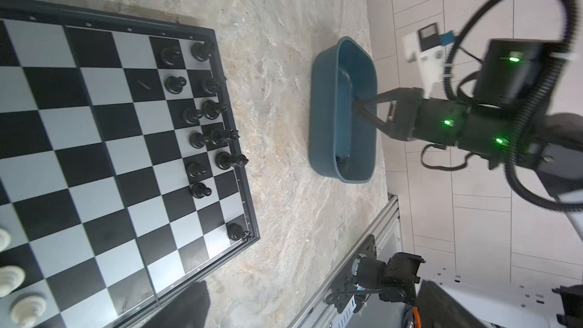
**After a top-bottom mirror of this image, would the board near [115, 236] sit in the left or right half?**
left

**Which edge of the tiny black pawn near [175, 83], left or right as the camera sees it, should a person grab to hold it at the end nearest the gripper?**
right

